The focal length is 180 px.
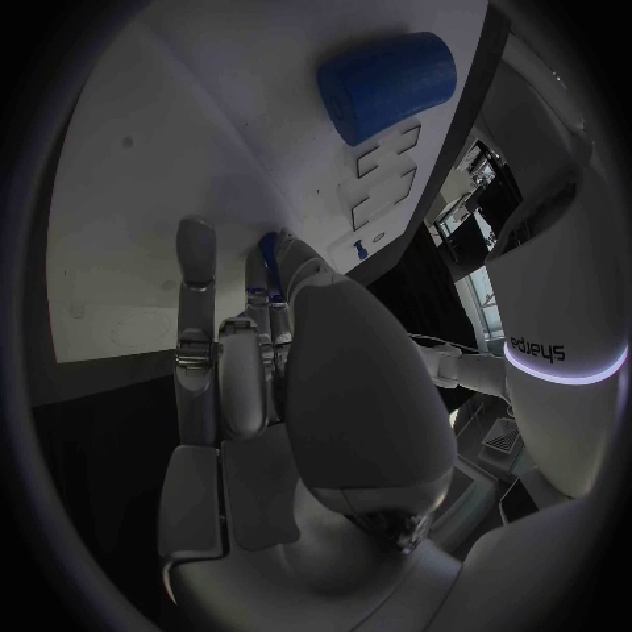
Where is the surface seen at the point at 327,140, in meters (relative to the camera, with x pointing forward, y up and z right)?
(0.087, 0.084, 0.010)

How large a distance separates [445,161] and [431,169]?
3.3cm

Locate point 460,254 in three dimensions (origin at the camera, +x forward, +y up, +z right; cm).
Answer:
(118.8, 42.3, 129.6)

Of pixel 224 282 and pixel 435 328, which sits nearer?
pixel 224 282

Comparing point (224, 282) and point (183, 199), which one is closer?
point (183, 199)

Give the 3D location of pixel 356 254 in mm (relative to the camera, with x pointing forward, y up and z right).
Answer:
(280, 80, 74)

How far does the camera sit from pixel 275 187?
88mm

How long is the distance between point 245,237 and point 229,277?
3.7 centimetres

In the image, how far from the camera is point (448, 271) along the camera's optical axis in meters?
1.146

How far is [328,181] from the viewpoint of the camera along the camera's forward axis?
11.8cm

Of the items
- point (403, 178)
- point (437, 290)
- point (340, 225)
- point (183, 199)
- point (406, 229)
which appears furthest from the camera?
point (437, 290)

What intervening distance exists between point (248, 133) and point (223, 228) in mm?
43

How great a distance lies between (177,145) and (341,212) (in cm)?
14.9

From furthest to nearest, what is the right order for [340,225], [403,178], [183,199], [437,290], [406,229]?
[437,290] > [406,229] > [340,225] > [403,178] > [183,199]

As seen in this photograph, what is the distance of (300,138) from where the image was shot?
7.9 cm

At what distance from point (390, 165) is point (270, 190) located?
0.094 meters

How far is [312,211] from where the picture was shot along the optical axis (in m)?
0.140

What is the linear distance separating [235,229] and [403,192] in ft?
0.498

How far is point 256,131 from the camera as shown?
0.207 ft

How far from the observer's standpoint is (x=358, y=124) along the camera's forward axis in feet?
0.171

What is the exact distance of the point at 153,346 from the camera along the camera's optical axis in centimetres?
15.8

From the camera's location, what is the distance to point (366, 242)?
0.255 m

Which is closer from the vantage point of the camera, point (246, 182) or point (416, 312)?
point (246, 182)
